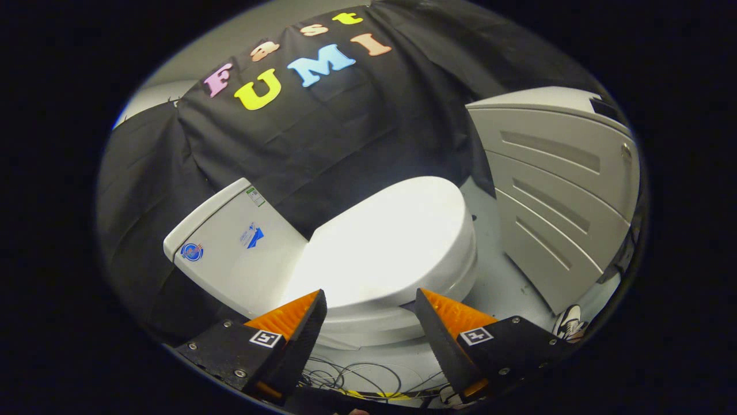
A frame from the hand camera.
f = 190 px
<question>How far is point (x=245, y=223) from me, looking through this camera, in millimeters? Tell me briefly.</question>
<answer>That's 376 millimeters.</answer>
<question>Hey, which is nearer the camera, point (x=486, y=274) or point (x=452, y=141)? Tell me briefly.</question>
<answer>Point (x=486, y=274) is nearer.</answer>
<question>Is point (x=370, y=190) more than 800 millimeters from where the picture was taken? True or false?</question>
<answer>True.</answer>
